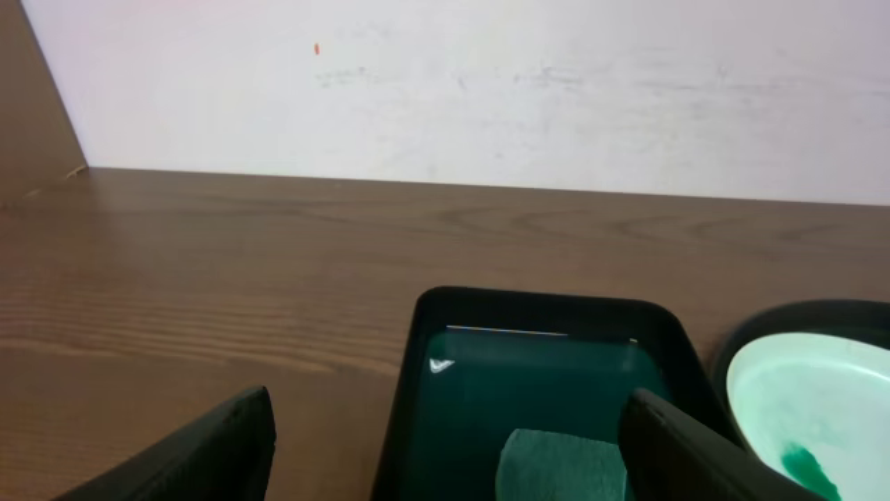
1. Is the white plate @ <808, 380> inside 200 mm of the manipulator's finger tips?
No
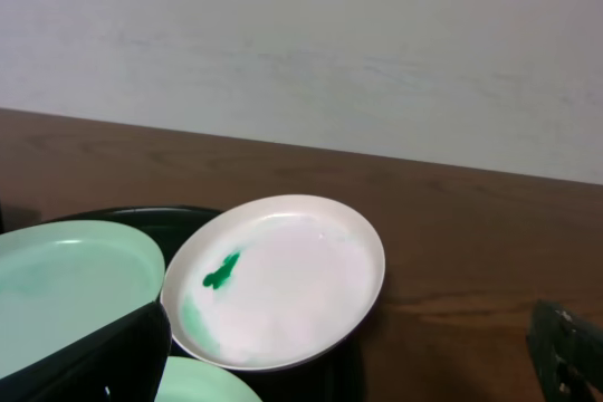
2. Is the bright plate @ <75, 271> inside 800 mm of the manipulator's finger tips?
Yes
